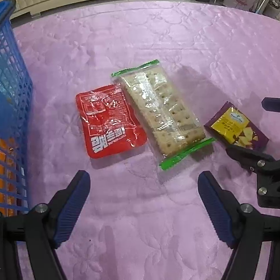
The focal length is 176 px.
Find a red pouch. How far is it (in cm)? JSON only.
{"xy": [109, 124], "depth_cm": 17.4}
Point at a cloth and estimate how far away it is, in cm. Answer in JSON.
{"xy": [169, 47], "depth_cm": 24.7}
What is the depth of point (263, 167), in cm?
10.7
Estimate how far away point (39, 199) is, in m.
0.140
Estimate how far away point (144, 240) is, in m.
0.131
